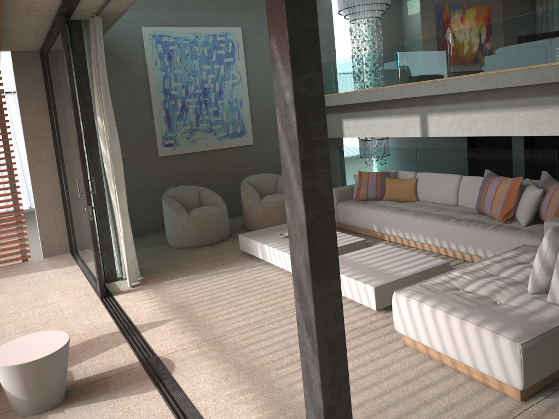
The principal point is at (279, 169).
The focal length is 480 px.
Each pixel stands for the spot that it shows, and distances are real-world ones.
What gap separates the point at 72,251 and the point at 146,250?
1.25 meters

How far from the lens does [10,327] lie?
4577 millimetres

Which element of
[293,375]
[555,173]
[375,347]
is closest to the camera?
[293,375]

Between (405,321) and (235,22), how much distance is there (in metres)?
6.39

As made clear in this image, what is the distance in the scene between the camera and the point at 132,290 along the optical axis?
5.20 m

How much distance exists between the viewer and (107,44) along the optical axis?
732 centimetres

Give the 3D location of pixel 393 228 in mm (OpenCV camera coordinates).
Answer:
(1391, 725, 5897)

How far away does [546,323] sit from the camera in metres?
2.79

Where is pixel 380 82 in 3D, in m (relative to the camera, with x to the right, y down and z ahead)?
(1.54, -1.32, 7.34)

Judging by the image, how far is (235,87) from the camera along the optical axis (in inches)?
330

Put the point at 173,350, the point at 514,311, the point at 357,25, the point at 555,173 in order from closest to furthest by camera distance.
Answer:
the point at 514,311 < the point at 173,350 < the point at 555,173 < the point at 357,25

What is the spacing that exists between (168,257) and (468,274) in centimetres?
401

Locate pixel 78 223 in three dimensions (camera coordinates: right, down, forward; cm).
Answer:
(-250, 68, 599)

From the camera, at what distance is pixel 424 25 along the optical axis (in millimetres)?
9915

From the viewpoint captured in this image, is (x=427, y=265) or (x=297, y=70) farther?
(x=427, y=265)

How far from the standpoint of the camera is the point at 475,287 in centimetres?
336

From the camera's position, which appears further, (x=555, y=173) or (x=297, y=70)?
(x=555, y=173)

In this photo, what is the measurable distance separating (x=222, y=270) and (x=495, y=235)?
2.95m

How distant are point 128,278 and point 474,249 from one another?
12.0 feet

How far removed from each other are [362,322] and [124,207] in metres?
2.87

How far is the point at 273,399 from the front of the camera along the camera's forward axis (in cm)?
296

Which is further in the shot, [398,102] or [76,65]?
[398,102]

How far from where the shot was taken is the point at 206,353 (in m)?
3.64
